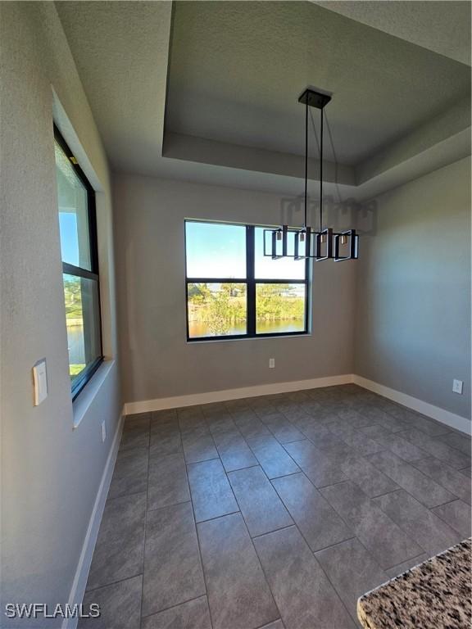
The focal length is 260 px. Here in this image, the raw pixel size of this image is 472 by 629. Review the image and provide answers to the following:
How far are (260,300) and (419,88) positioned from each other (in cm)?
237

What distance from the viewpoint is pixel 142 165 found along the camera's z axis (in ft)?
8.42

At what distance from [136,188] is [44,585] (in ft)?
9.90

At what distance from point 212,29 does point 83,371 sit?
224 cm

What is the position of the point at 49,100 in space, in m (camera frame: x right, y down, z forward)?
(-0.78, -0.89, 1.08)

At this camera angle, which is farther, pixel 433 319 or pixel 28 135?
pixel 433 319

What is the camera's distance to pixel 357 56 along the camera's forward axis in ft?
5.46

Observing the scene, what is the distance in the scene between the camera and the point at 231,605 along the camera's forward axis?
3.78ft

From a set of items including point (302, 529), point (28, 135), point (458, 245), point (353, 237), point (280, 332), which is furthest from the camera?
point (280, 332)

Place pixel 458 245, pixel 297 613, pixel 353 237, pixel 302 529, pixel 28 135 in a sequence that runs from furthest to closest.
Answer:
pixel 458 245, pixel 353 237, pixel 302 529, pixel 297 613, pixel 28 135

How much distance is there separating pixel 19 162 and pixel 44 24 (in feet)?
2.39

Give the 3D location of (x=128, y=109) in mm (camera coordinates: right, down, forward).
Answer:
(-731, -1393, 1756)

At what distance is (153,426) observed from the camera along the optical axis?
2664mm

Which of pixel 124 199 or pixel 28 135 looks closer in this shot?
pixel 28 135

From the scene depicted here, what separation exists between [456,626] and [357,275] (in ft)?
12.6

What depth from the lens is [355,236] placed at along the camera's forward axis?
207cm

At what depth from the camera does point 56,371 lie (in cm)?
106

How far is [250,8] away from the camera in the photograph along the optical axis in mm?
1358

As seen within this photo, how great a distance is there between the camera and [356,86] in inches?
74.8

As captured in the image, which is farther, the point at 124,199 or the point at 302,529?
the point at 124,199

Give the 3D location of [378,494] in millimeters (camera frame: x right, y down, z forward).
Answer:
(968, 1224, 1761)

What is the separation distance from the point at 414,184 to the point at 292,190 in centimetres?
135

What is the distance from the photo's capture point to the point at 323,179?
2902 mm
